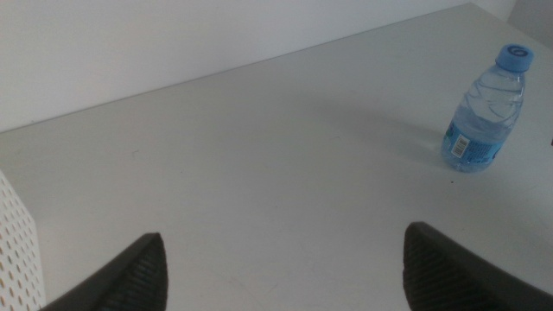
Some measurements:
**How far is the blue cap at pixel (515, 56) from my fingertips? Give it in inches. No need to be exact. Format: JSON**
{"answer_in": 15}

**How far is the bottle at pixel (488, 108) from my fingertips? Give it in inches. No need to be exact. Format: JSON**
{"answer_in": 16}

